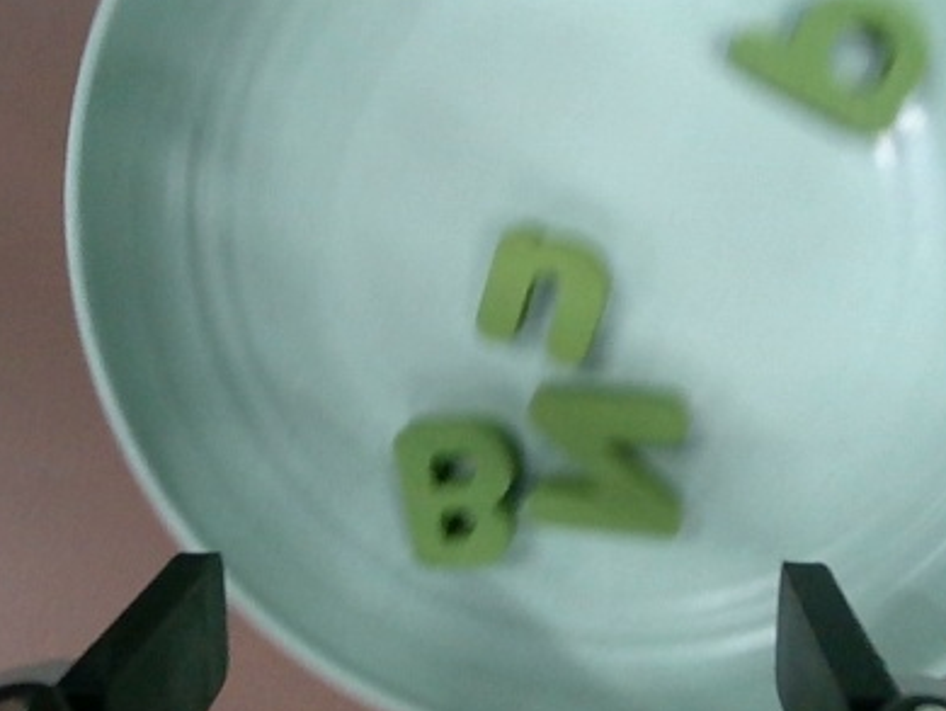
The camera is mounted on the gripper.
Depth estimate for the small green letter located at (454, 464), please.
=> 193 mm
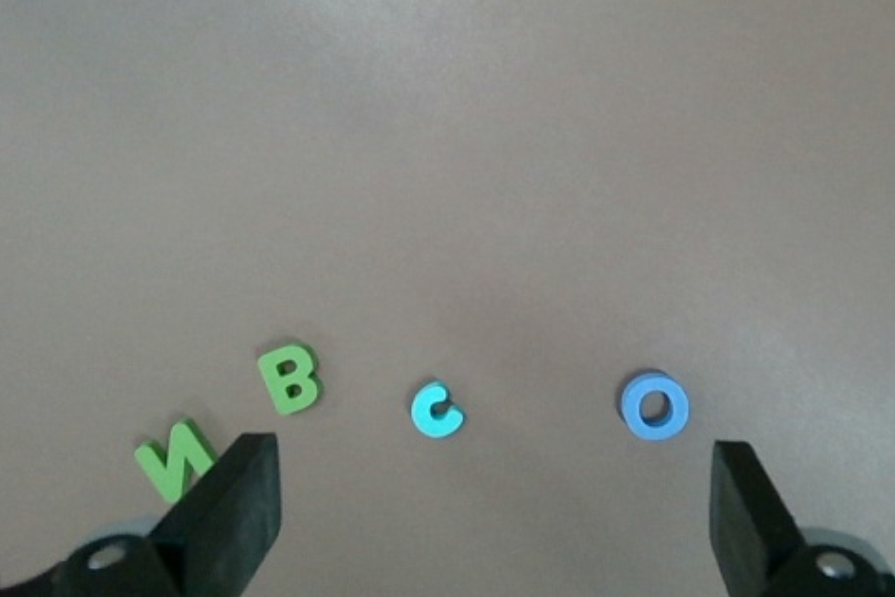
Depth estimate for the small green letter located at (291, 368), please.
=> 359 mm
